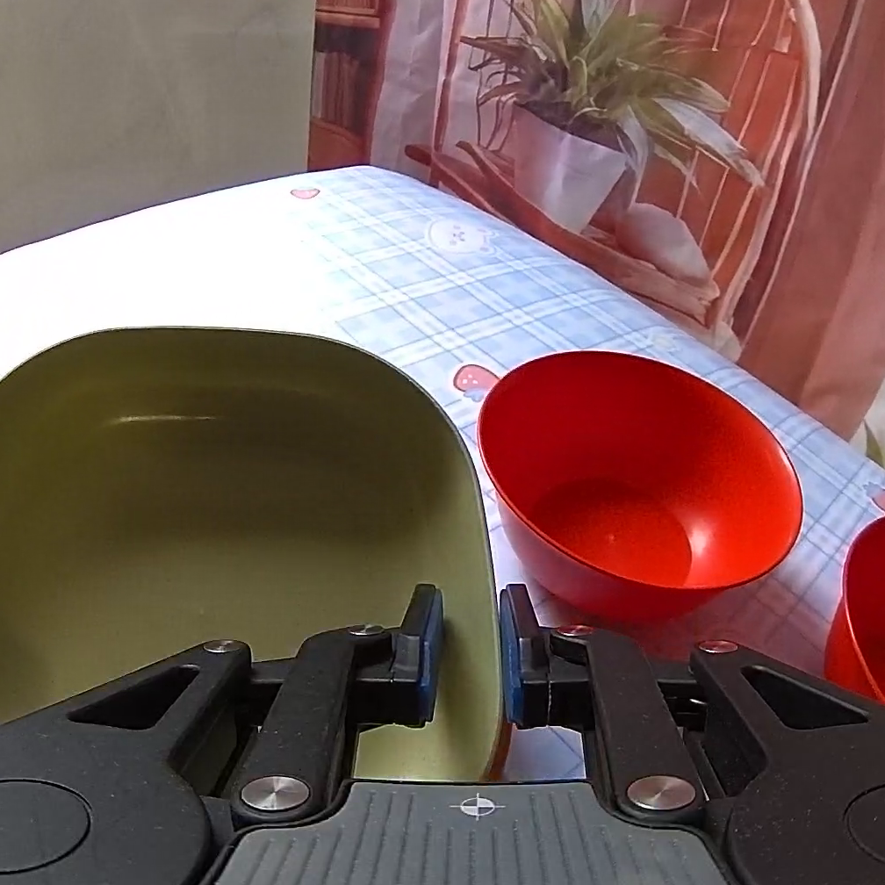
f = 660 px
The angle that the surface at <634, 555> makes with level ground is 3 degrees.
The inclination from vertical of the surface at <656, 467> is 26 degrees.
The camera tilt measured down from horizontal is 41 degrees.
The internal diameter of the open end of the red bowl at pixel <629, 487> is 11.2 centimetres.
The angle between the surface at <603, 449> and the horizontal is 65 degrees.
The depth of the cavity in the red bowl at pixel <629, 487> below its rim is 4.8 centimetres.
